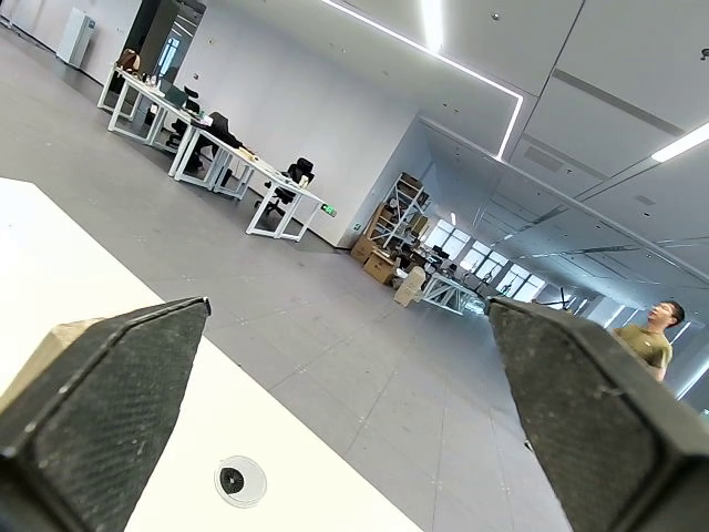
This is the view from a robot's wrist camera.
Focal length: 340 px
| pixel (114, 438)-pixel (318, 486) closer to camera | pixel (114, 438) |
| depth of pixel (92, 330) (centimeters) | 6.5 |
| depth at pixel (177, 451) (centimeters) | 33.9 |
